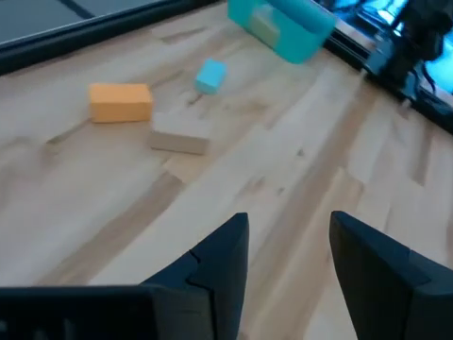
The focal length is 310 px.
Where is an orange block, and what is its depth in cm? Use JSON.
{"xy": [120, 100], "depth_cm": 32.3}
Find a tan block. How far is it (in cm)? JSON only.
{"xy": [180, 133], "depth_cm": 32.9}
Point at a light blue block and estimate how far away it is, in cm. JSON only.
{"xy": [212, 74], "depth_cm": 43.1}
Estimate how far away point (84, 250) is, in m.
0.25
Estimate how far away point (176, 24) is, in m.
0.49
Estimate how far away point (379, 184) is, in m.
0.45
